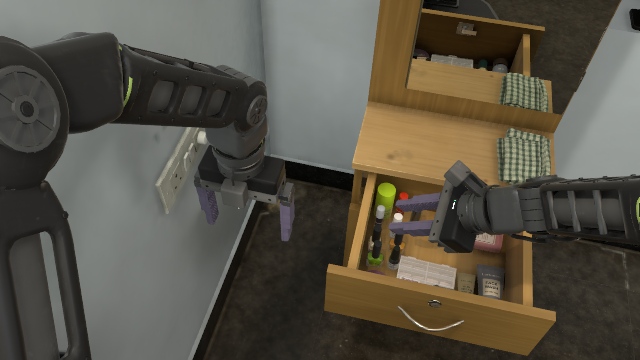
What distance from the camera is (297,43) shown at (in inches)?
59.89

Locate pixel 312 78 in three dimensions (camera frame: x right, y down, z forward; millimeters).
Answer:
(-22, -292, 1605)

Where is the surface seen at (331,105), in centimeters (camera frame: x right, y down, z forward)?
(3.4, -22.2, 166.8)

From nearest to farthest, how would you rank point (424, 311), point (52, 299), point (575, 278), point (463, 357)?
1. point (52, 299)
2. point (424, 311)
3. point (463, 357)
4. point (575, 278)

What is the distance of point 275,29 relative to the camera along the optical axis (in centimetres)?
150.3

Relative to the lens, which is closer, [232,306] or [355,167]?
[355,167]

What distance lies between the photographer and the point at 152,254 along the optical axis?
1096mm

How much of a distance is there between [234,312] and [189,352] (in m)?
0.216

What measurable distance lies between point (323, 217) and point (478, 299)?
940 mm

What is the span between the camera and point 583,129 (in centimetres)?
150.8

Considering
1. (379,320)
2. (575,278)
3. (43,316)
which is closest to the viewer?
(43,316)

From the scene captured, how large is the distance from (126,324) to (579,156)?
4.163 feet

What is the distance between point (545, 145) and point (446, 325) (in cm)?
43.3

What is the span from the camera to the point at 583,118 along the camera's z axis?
1480mm

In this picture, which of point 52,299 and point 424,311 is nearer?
point 52,299

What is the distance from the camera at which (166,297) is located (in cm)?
121.9

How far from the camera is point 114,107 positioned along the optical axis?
43.4cm

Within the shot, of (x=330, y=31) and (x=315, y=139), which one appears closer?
(x=330, y=31)

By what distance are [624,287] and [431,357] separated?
67.0cm

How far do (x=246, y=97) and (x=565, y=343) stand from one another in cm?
138.4

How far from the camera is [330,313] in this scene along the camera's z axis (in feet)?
5.435

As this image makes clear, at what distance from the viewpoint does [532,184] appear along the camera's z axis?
69.5 centimetres

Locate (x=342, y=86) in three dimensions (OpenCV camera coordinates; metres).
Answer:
(0.064, -0.268, 1.600)
